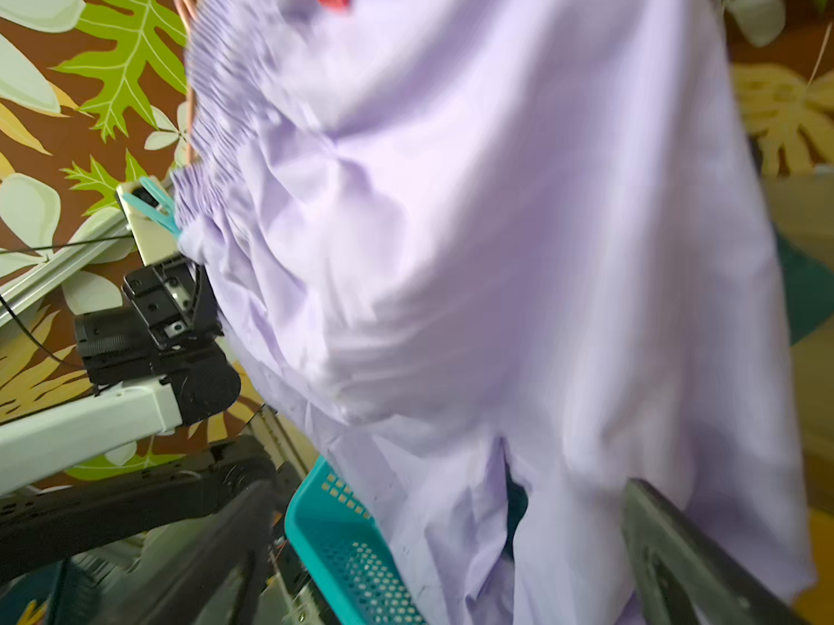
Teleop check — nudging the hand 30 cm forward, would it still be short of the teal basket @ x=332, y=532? no
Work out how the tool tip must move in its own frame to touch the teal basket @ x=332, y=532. Go 13.3 cm left, 34.6 cm down and 21.0 cm forward.
